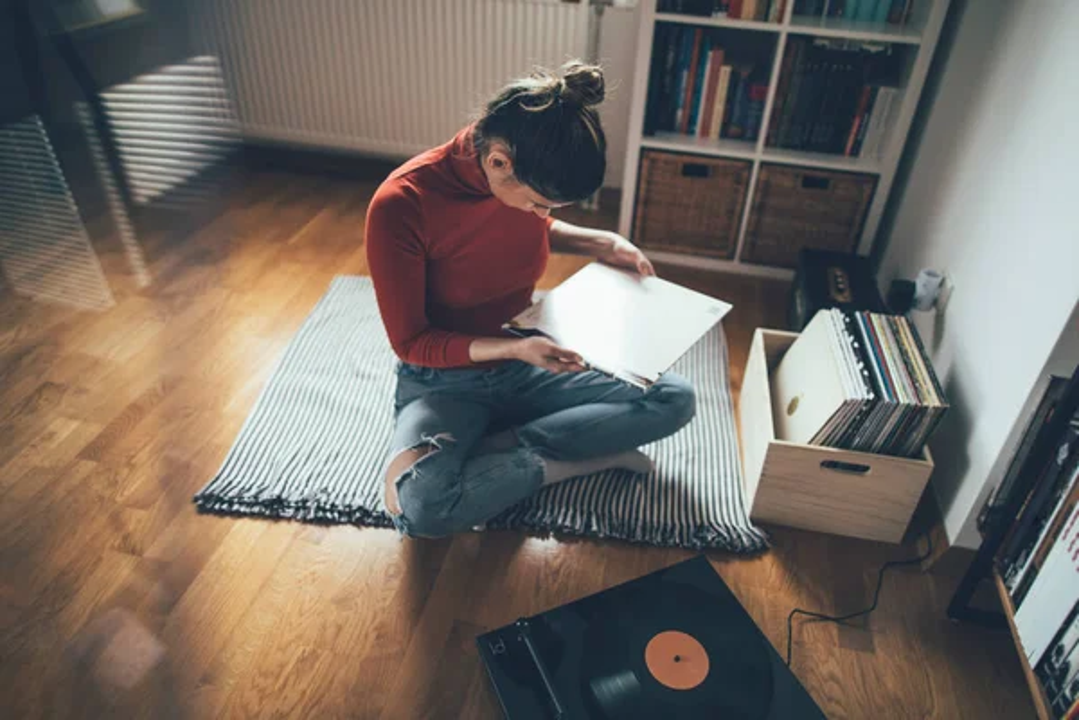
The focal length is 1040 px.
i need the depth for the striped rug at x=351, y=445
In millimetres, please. In camera coordinates, the striped rug at x=351, y=445 has a depth of 2262 millimetres.
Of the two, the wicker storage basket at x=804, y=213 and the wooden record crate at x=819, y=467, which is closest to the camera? In this photo, of the wicker storage basket at x=804, y=213 and the wooden record crate at x=819, y=467, the one closer to the camera is the wooden record crate.
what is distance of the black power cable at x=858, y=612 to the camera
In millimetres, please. The black power cable at x=858, y=612 lies at roughly 1949 millimetres from the camera.
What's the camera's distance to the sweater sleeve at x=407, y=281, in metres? The sweater sleeve at x=407, y=281 sits 1.826 metres from the camera.
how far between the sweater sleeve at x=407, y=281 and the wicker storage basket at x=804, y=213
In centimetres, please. A straight line from the sweater sleeve at x=407, y=281 to the wicker storage basket at x=804, y=213 would be 136.9 centimetres long.
